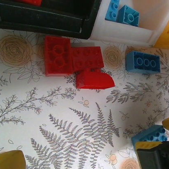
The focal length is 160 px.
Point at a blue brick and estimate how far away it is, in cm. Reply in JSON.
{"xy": [142, 62], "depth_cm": 27.6}
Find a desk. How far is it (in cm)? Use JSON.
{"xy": [50, 122], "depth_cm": 21.4}
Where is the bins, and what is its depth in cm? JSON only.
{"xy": [132, 36], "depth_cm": 24.6}
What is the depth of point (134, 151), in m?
0.279
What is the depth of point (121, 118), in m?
0.271
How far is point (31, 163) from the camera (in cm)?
19.9
